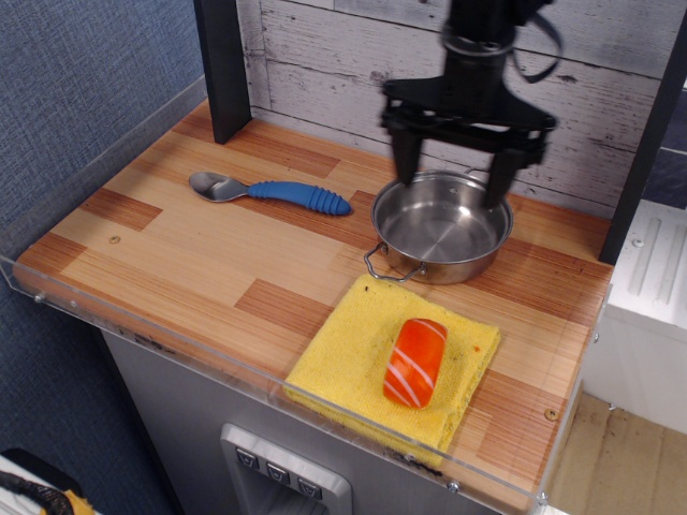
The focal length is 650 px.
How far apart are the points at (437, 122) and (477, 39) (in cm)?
6.9
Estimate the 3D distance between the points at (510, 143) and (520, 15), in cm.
7.8
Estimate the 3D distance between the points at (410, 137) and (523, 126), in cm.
6.6
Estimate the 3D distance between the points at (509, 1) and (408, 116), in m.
0.09
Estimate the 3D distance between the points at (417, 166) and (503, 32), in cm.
11.8
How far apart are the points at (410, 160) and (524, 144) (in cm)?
6.9
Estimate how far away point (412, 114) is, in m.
0.39
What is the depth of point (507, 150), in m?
0.37
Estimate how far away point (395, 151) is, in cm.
40.3
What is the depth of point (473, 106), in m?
0.36
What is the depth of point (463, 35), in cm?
33.5
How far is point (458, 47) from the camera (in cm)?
33.1
